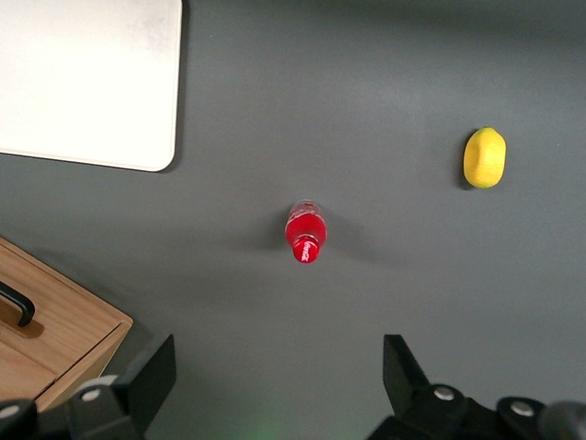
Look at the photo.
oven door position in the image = not in the image
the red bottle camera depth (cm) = 40.0
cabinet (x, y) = 63,335
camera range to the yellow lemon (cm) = 48.3
